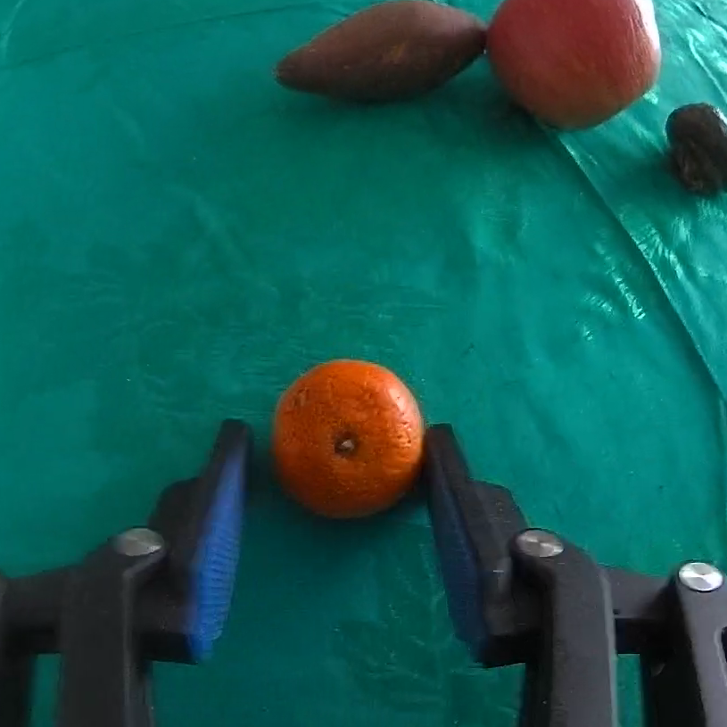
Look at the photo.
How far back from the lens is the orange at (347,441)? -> 10.5 centimetres
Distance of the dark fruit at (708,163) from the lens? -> 17.4 centimetres
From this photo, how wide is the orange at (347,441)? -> 3.0 centimetres
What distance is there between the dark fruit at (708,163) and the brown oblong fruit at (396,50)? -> 12.9 centimetres
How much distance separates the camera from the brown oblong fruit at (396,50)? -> 18.6 centimetres
